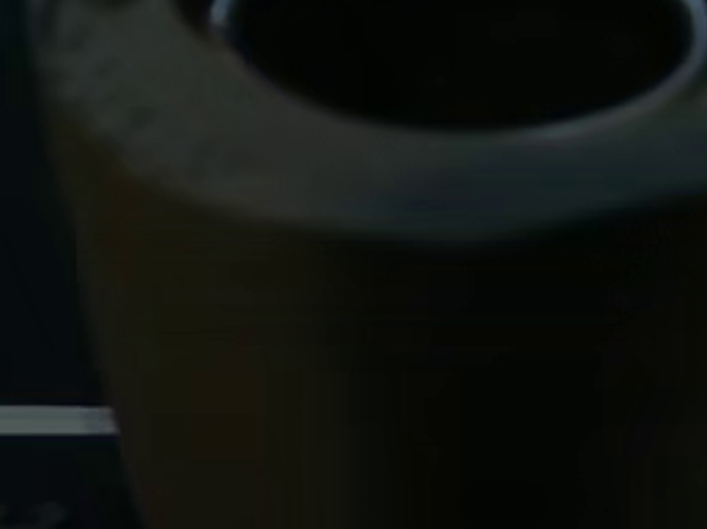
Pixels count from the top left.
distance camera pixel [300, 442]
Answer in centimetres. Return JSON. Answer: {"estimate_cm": 4.7}
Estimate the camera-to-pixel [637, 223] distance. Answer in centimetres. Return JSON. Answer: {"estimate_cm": 4.2}
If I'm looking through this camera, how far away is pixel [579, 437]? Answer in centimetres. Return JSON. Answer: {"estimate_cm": 4.6}
